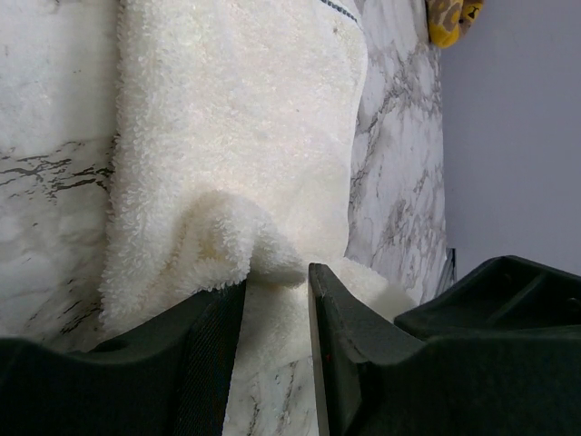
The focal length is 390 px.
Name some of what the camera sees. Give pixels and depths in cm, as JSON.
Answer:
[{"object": "cream-white towel", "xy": [240, 136], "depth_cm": 14.5}]

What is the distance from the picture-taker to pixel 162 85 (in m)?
0.112

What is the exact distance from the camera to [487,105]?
0.654 meters

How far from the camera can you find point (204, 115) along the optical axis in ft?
0.423

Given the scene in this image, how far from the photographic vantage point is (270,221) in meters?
0.140

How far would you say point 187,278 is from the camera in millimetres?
117

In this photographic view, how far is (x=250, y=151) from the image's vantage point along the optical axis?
0.497 ft

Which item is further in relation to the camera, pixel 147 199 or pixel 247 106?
pixel 247 106

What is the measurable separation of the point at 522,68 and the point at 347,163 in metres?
0.558

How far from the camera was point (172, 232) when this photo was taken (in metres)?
0.118

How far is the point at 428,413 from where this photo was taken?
0.117ft

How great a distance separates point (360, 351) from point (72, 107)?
92 mm

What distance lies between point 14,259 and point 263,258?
0.242ft

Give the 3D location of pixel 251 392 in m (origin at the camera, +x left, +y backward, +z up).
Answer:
(0.018, -0.176, -0.079)

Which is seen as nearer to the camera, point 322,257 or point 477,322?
point 477,322

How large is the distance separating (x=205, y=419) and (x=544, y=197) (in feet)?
2.413

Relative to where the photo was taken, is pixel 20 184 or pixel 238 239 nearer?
pixel 20 184

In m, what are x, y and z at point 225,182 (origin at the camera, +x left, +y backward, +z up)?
(0.023, -0.139, 0.013)
